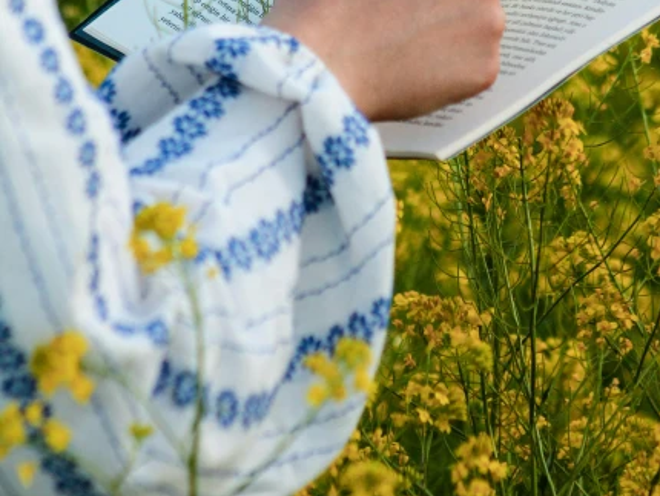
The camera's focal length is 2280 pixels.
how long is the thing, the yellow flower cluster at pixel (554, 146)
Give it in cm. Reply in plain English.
4.8 cm, roughly.

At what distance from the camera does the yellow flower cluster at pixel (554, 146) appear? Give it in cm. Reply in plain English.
Roughly 100.3 cm.

